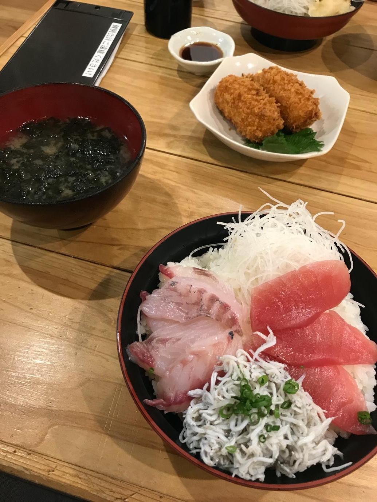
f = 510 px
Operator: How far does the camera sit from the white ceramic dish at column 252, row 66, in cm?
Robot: Roughly 52 cm
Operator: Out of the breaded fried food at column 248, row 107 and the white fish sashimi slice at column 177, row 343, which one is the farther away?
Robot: The breaded fried food
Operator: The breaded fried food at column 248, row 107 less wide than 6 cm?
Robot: Yes
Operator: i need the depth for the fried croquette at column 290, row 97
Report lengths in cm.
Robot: Roughly 47 cm
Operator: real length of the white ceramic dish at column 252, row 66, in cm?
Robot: Roughly 15 cm
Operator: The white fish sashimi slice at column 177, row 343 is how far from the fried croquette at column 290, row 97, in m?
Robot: Roughly 0.27 m
